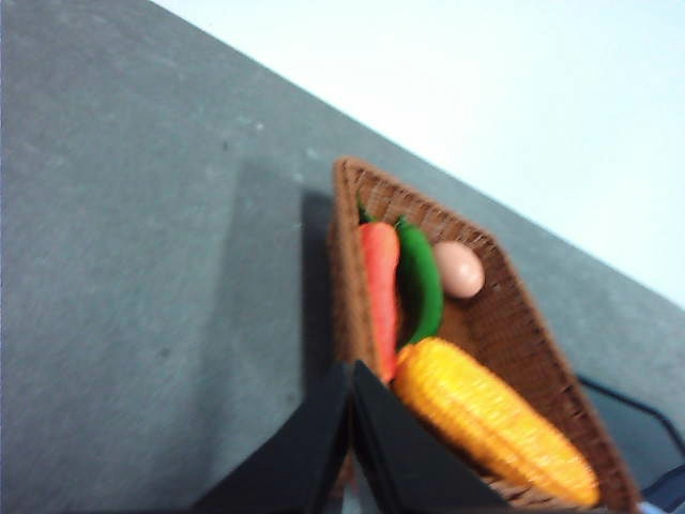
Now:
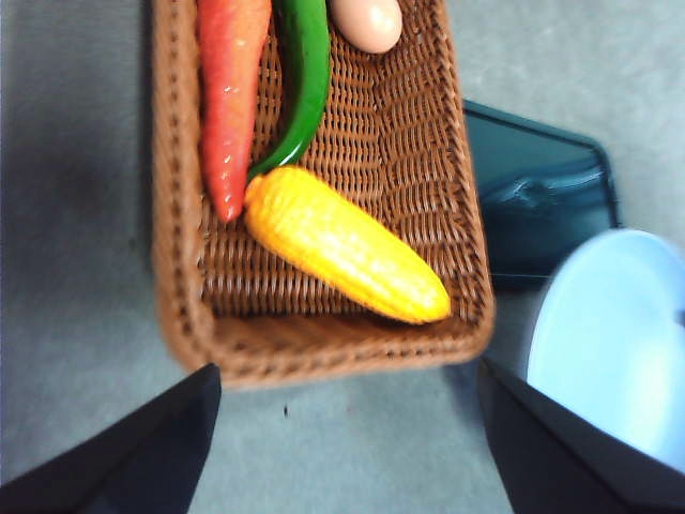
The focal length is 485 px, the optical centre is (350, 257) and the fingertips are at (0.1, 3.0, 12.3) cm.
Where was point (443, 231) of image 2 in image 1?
[563, 425]
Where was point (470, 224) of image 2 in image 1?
[589, 415]
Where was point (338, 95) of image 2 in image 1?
[443, 321]
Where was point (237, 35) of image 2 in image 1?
[383, 255]
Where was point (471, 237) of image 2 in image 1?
[594, 427]
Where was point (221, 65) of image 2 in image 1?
[373, 272]
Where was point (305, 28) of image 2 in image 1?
[423, 264]
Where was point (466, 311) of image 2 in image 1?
[611, 501]
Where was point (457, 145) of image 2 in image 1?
[553, 354]
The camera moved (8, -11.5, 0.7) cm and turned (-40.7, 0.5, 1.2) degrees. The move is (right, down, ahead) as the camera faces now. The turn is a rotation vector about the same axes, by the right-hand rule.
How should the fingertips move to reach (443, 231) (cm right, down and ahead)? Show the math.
In image 1: (563, 425)
Lens distortion: small
Corrected for the turn = (563, 425) rotated by (40.7, -0.5, -1.2) degrees = (562, 60)
Parallax in y = 60 - 231 = -171 px
Pixels from centre = 60 - 257 = -197 px
Depth = (focal length * move down - pixels from centre * move ahead) / parallax = (485 * (-11.5) - (-197) * 0.7) / (-171) = (-5577.5 - (-137.9)) / (-171) = -5439.6 / (-171) = 31.8 cm
Right of the camera = (x - centre x) * depth / focal length = (443 - 350) * 31.8 / 485 = 6.1 cm
Down from the camera = (y - centre y) * depth / focal length = (231 - 257) * 31.8 / 485 = -1.7 cm
From the fingertips = (right, down, depth) - fingertips = (6.1, -1.7, 31.8) - (0.1, 3.0, 12.3) = (6.0, -4.7, 19.5) cm
If I closed now, would that point be between the fingertips? no
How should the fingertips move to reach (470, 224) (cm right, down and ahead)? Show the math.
In image 1: (589, 415)
Lens distortion: small
Corrected for the turn = (589, 415) rotated by (40.7, -0.5, -1.2) degrees = (591, 49)
Parallax in y = 49 - 224 = -175 px
Pixels from centre = 49 - 257 = -208 px
Depth = (focal length * move down - pixels from centre * move ahead) / parallax = (485 * (-11.5) - (-208) * 0.7) / (-175) = (-5577.5 - (-145.6)) / (-175) = -5431.9 / (-175) = 31.0 cm
Right of the camera = (x - centre x) * depth / focal length = (470 - 350) * 31.0 / 485 = 7.7 cm
Down from the camera = (y - centre y) * depth / focal length = (224 - 257) * 31.0 / 485 = -2.1 cm
From the fingertips = (right, down, depth) - fingertips = (7.7, -2.1, 31.0) - (0.1, 3.0, 12.3) = (7.6, -5.1, 18.7) cm
If I closed now, would that point be between the fingertips? no
